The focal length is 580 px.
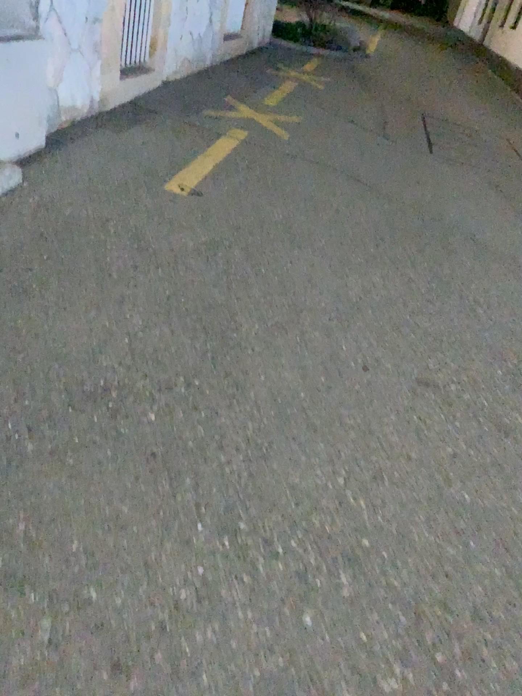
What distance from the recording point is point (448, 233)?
3.99m

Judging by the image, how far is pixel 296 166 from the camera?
14.4 feet

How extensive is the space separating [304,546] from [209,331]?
1.00 m

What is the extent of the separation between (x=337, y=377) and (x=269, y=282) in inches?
28.2

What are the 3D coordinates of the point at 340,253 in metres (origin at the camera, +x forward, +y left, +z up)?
(3.28, -0.45, 0.50)

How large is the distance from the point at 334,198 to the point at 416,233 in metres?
0.61

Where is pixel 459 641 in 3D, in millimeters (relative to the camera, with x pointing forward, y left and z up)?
(1448, -498, -753)

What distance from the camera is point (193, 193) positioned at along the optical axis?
349 cm

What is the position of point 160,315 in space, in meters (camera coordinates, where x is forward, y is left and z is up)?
(2.33, 0.40, 0.10)

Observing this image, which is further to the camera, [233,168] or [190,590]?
[233,168]

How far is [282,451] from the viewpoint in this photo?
6.15 feet

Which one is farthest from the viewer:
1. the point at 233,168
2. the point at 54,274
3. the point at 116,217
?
the point at 233,168

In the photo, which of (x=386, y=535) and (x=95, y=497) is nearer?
(x=95, y=497)

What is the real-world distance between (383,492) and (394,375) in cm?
67

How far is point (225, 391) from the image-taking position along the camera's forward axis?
205cm

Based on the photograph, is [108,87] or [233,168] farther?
[108,87]

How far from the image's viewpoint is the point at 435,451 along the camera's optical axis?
6.72 ft

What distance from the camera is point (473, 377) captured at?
251 cm

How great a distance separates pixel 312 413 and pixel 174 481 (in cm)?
60

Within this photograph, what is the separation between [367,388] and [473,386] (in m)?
0.53

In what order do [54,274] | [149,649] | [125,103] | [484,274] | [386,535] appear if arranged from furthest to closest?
[125,103] > [484,274] > [54,274] > [386,535] > [149,649]

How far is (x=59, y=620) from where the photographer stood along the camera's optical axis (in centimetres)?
127

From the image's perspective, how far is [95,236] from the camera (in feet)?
9.03
